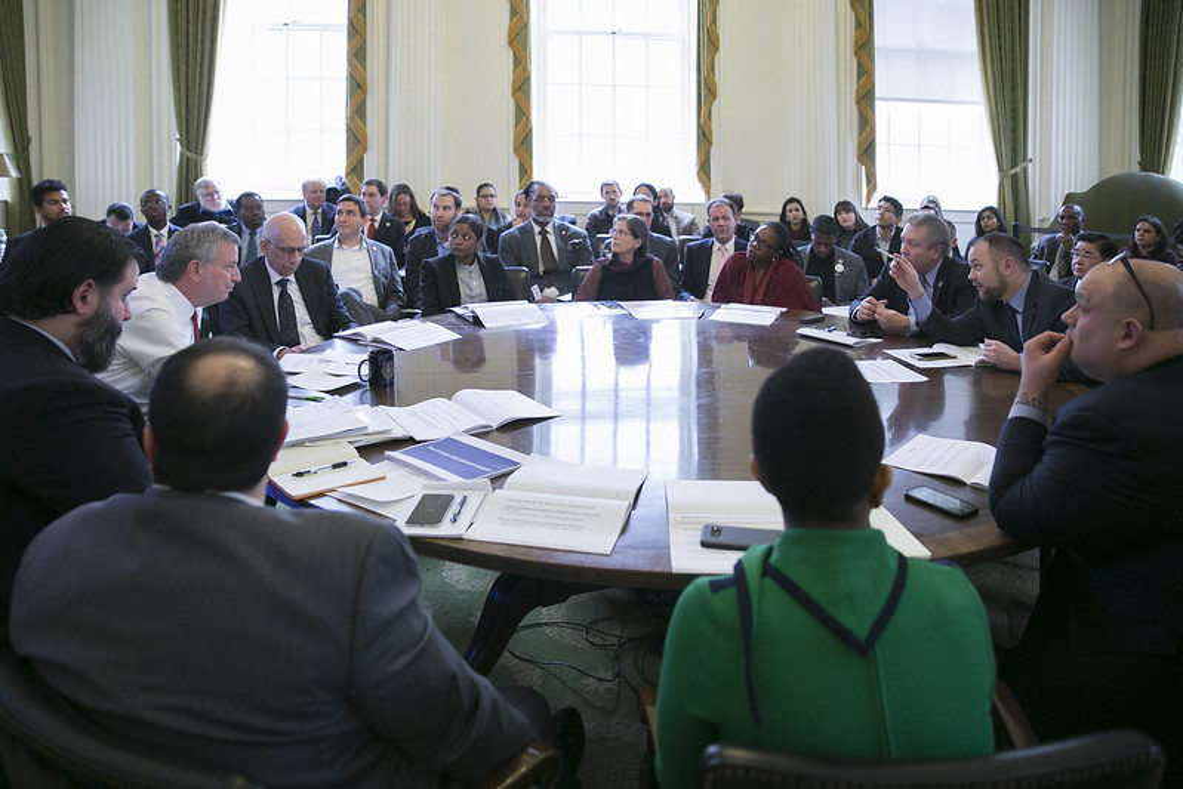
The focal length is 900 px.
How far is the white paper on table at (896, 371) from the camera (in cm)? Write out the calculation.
Edge pixels: (864, 377), (927, 377)
True size across the line of sight: about 20.8 cm
Apparent size = 927 - 864 = 63 px
Distance = focal length * true size / apparent size = 900 * 20.8 / 63 = 297.1 cm
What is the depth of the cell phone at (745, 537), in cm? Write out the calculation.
Edge pixels: (699, 535), (775, 540)
True size across the line of sight: about 13.0 cm
Apparent size = sqrt((775 - 699)^2 + (540 - 535)^2) = 76 px
Distance = focal length * true size / apparent size = 900 * 13.0 / 76 = 153.9 cm
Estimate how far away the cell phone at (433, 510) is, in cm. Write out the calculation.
Edge pixels: (405, 524), (454, 495)
True size across the line of sight: about 10.7 cm
Apparent size = sqrt((454 - 405)^2 + (524 - 495)^2) = 57 px
Distance = focal length * true size / apparent size = 900 * 10.7 / 57 = 168.9 cm
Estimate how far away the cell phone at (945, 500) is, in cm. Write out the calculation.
Edge pixels: (907, 490), (976, 514)
True size across the line of sight: about 14.2 cm
Apparent size = sqrt((976 - 907)^2 + (514 - 490)^2) = 73 px
Distance = focal length * true size / apparent size = 900 * 14.2 / 73 = 175.1 cm
